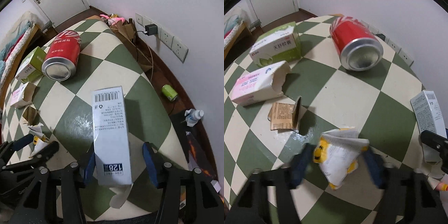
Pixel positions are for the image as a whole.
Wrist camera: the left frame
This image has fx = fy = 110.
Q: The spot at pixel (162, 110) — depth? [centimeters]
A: Approximately 12.9cm
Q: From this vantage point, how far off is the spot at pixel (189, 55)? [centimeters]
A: Approximately 28.9cm
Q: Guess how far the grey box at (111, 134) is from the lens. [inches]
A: Approximately 3.9in
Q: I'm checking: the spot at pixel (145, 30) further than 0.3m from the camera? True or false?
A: True
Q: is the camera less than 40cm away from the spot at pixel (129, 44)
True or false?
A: False
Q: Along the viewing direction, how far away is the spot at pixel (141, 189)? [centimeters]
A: Approximately 10.5cm
